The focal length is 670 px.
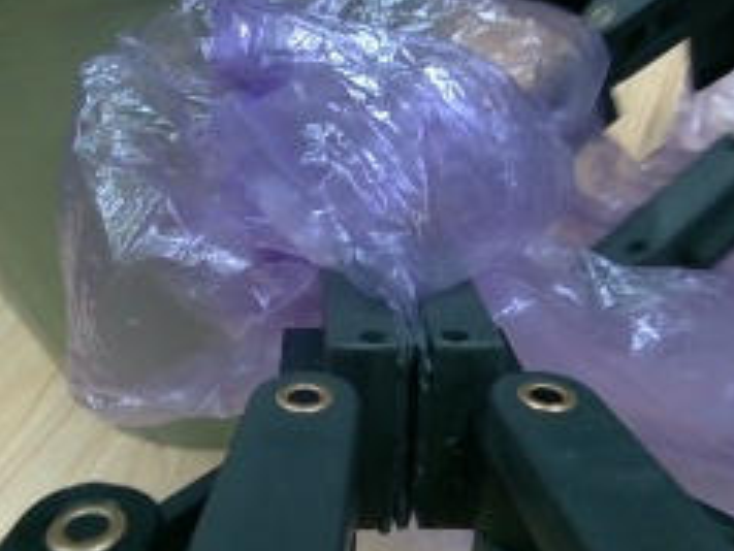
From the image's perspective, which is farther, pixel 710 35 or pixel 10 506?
pixel 10 506

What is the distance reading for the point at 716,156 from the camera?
12.2 cm

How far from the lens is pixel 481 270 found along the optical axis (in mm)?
105

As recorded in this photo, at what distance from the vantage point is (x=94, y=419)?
0.860 ft

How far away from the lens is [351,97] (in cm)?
10.8

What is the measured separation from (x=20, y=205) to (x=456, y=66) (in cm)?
11.8

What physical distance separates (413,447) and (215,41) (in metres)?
0.08

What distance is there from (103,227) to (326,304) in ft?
0.13

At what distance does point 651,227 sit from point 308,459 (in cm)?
8.6

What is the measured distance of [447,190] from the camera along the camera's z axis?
0.10m

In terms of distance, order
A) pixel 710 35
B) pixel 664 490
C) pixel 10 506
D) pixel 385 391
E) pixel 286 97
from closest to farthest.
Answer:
pixel 664 490, pixel 385 391, pixel 286 97, pixel 710 35, pixel 10 506

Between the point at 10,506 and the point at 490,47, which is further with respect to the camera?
the point at 10,506

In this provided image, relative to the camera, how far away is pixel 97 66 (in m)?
0.12

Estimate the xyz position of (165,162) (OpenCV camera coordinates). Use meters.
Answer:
(-0.033, -0.018, 0.109)

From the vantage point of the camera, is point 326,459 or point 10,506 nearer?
point 326,459

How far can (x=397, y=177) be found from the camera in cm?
10.1

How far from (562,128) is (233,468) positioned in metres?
0.09

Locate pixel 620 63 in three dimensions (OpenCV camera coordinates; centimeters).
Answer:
(6.4, -5.4, 17.4)

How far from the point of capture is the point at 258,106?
10.9cm

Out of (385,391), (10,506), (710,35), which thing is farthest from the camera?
(10,506)

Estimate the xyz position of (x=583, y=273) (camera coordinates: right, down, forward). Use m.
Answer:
(0.039, 0.000, 0.123)

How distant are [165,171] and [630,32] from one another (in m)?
0.12

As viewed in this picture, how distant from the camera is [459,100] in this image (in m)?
0.11
